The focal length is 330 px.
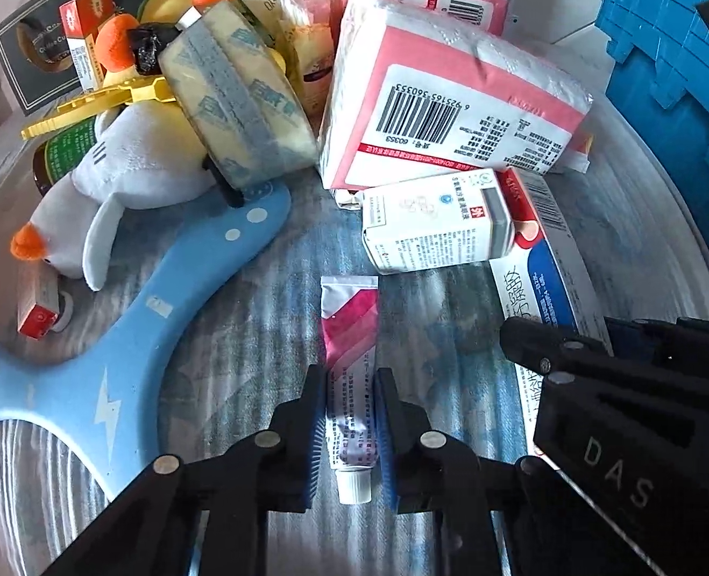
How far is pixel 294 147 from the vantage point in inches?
5.41

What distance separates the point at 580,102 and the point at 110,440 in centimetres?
25.7

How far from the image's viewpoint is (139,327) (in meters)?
0.12

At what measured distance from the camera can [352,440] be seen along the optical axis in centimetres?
10.9

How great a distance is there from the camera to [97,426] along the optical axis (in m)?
0.10

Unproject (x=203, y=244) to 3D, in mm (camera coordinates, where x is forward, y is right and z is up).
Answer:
(143, -71, 21)

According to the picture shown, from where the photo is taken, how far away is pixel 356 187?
0.467ft

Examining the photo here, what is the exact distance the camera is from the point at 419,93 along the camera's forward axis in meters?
0.10

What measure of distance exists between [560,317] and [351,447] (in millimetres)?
91

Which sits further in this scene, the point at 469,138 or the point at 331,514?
the point at 469,138

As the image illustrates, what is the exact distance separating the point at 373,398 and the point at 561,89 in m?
0.15

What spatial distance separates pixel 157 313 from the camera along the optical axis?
124 millimetres

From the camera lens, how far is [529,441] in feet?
0.38

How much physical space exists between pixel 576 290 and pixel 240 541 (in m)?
0.13

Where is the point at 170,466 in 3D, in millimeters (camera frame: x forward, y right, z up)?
(62, -44, -43)

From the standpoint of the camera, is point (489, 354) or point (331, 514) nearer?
point (331, 514)

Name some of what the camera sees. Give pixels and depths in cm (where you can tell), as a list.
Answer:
- pink tissue pack [455,107]: 10.9 cm
- small pink-and-white ointment tube [351,338]: 12.5 cm
- tape roll [239,99]: 11.3 cm
- blue plastic container [696,116]
- white plush toy [132,176]: 11.9 cm
- small white box [433,224]: 12.7 cm
